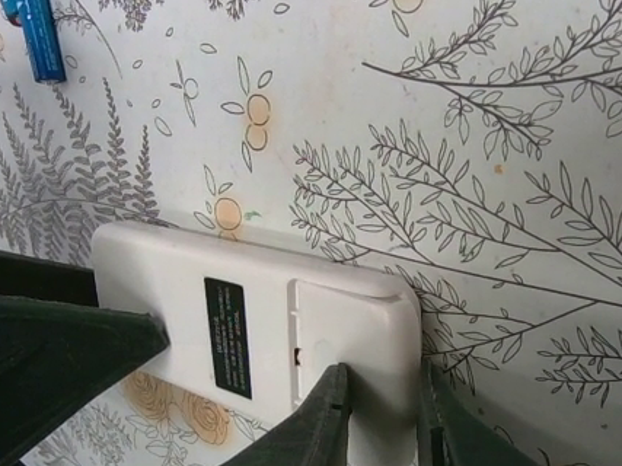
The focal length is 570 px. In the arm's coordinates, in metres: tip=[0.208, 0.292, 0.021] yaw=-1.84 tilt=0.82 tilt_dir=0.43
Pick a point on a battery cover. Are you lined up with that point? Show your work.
Battery cover: pixel (347, 316)
Where the gripper would land if lowered vertically: (387, 379)
Gap right in the picture ~ -0.009 m
Gap up in the picture ~ 0.016 m
Picture right, in the arm's axes = (cos(yaw), sin(yaw)) = (cos(-1.84), sin(-1.84)) = (-0.266, -0.964)
Picture up, in the arm's axes = (-sin(yaw), cos(yaw)) = (0.964, -0.266)
Move = gap right * picture right + gap up * picture up = -0.009 * (-0.266, -0.964) + 0.016 * (0.964, -0.266) = (0.018, 0.004) m
New position = tip + move = (0.208, 0.292) + (0.018, 0.004) = (0.226, 0.296) m
Length of the move = sqrt(0.018**2 + 0.004**2) = 0.018 m
Lined up (within 0.02 m)? 0.018 < 0.02, so yes
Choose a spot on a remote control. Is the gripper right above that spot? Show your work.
Remote control: pixel (252, 337)
Where the gripper would land if lowered vertically: (387, 379)
Gap right in the picture ~ -0.043 m
Gap up in the picture ~ 0.005 m
Picture right, in the arm's axes = (cos(yaw), sin(yaw)) = (cos(-1.84), sin(-1.84)) = (-0.266, -0.964)
Picture up, in the arm's axes = (-sin(yaw), cos(yaw)) = (0.964, -0.266)
Move = gap right * picture right + gap up * picture up = -0.043 * (-0.266, -0.964) + 0.005 * (0.964, -0.266) = (0.016, 0.040) m
New position = tip + move = (0.208, 0.292) + (0.016, 0.040) = (0.224, 0.332) m
Length of the move = sqrt(0.016**2 + 0.040**2) = 0.043 m
Lined up (within 0.02 m)? 0.043 >= 0.02, so no
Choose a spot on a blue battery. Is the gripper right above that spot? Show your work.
Blue battery: pixel (25, 2)
Where the gripper would land if lowered vertically: (387, 379)
Gap right in the picture ~ -0.165 m
Gap up in the picture ~ 0.110 m
Picture right, in the arm's axes = (cos(yaw), sin(yaw)) = (cos(-1.84), sin(-1.84)) = (-0.266, -0.964)
Picture up, in the arm's axes = (-sin(yaw), cos(yaw)) = (0.964, -0.266)
Move = gap right * picture right + gap up * picture up = -0.165 * (-0.266, -0.964) + 0.110 * (0.964, -0.266) = (0.150, 0.130) m
New position = tip + move = (0.208, 0.292) + (0.150, 0.130) = (0.358, 0.422) m
Length of the move = sqrt(0.150**2 + 0.130**2) = 0.198 m
Lined up (within 0.02 m)? 0.198 >= 0.02, so no
